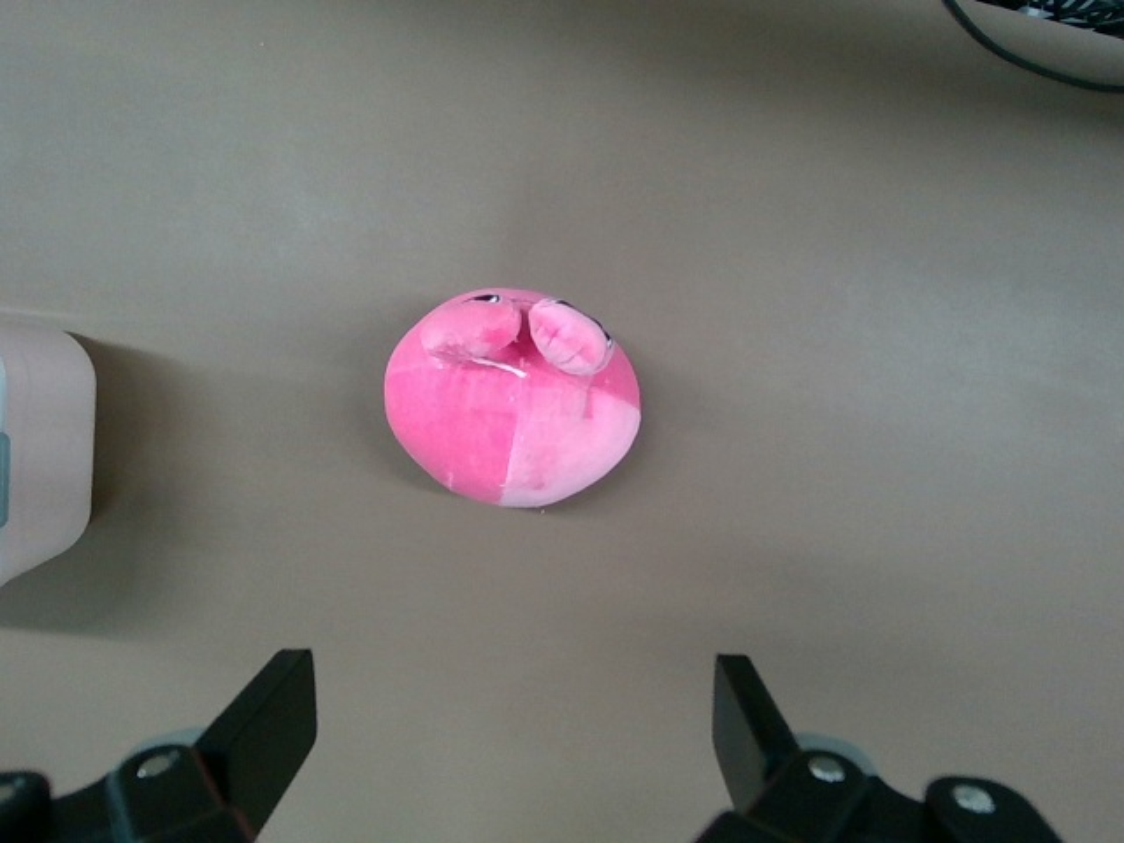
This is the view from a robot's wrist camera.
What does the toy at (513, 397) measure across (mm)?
Around 164 millimeters, I'd say.

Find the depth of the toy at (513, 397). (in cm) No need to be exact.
That's 44 centimeters.

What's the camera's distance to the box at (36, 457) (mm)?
Its depth is about 487 millimeters.

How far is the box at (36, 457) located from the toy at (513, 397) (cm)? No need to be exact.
Around 35 centimeters, point to point.

